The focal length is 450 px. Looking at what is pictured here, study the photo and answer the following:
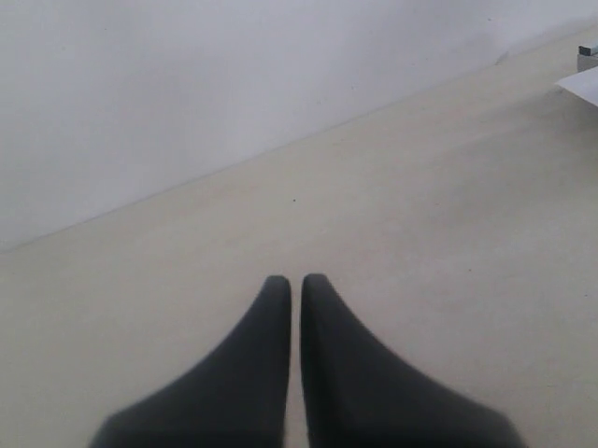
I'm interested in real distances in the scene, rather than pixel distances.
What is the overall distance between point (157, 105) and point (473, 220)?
439 mm

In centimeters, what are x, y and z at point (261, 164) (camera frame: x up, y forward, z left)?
(5.8, 65.9, 4.6)

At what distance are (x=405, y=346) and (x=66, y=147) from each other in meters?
0.54

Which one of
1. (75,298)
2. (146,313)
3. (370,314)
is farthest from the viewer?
(75,298)

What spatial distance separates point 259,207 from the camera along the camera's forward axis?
1.831 ft

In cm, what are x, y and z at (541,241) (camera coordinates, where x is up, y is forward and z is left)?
(-3.0, 36.8, -20.2)

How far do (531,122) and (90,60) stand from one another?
0.54 metres

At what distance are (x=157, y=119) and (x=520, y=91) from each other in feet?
1.59

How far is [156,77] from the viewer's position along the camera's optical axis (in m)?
0.61

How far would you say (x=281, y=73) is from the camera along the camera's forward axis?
2.074 ft

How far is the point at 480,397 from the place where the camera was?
28.2 centimetres

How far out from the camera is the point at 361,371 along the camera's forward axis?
2.92 inches

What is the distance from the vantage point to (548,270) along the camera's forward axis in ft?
1.13

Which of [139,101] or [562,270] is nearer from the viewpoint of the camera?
[562,270]

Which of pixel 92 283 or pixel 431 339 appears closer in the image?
pixel 431 339

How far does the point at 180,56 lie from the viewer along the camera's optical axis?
600 millimetres

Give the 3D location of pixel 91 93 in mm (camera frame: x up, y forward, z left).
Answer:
(147, 605, 268)

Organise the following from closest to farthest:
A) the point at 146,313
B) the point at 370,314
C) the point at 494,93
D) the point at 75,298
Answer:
1. the point at 370,314
2. the point at 146,313
3. the point at 75,298
4. the point at 494,93

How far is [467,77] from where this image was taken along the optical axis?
2.187ft

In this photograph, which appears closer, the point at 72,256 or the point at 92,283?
the point at 92,283

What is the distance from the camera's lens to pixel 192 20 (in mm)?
580

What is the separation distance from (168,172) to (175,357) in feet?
1.14

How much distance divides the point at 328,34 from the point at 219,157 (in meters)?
0.24
